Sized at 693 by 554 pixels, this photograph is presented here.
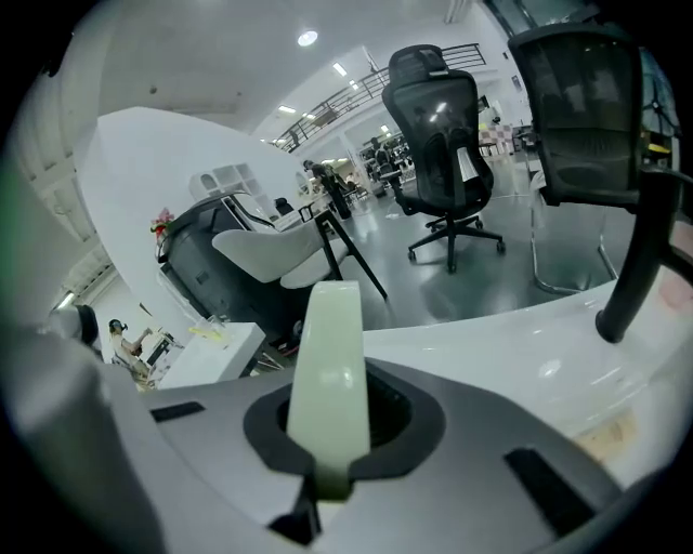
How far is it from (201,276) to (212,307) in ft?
0.801

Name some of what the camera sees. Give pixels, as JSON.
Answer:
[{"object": "soap dish", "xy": [330, 379]}]

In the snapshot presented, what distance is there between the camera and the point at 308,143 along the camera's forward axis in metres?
4.685

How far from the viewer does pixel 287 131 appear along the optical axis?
4715 millimetres

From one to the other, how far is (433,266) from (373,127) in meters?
5.768

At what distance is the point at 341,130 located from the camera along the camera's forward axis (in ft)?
13.746

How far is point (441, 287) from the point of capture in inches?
34.41

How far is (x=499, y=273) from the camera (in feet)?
2.354

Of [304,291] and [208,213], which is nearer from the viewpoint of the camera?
[208,213]

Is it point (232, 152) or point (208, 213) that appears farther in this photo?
point (232, 152)

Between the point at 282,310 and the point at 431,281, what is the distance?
3.053 ft

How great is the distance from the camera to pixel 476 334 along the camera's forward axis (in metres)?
0.168

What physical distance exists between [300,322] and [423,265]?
3.072ft

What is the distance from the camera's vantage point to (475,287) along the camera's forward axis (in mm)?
746

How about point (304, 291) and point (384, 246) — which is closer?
point (304, 291)

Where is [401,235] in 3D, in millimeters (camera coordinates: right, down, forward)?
(543, -456, 1672)

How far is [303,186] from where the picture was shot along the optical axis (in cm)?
361.7

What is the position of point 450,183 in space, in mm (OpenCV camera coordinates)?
(497, -468, 667)
